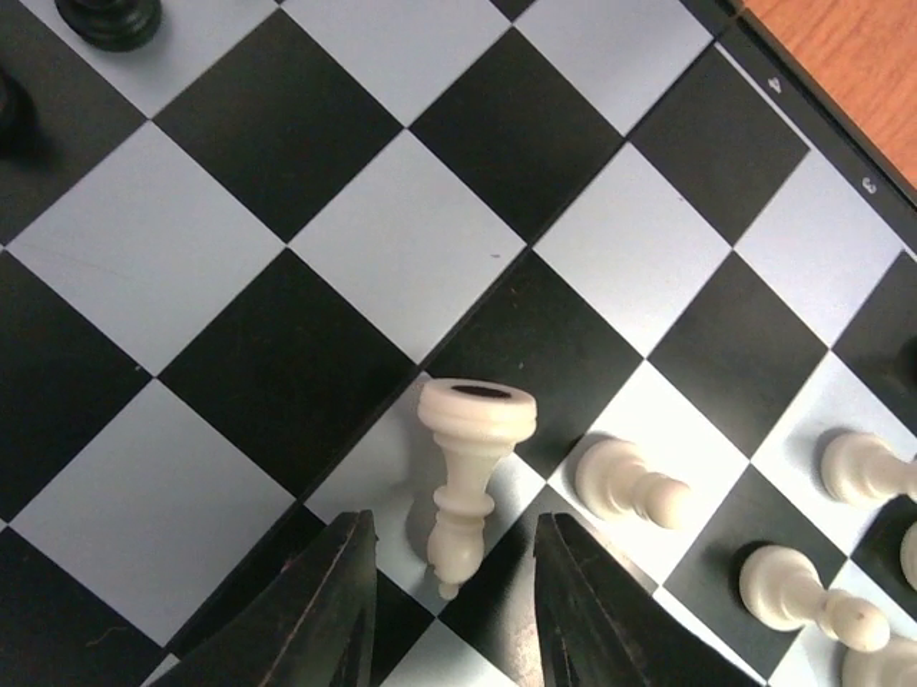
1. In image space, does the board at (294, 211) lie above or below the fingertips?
In the image, the board at (294, 211) is above the fingertips.
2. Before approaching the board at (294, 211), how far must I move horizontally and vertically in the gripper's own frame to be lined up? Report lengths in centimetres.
Aligning the claw with the board at (294, 211) in the gripper's own frame takes 2.9cm left and 5.1cm up.
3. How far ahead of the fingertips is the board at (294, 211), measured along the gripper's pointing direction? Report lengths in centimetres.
To be level with the board at (294, 211), the gripper must still advance 2.9cm.
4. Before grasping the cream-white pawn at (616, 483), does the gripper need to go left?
no
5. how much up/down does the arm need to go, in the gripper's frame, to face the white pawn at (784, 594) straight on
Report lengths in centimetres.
In the gripper's frame, the white pawn at (784, 594) sits relative to its pointing line, up or down, at 1.6cm down.
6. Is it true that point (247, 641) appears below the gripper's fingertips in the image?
Yes.
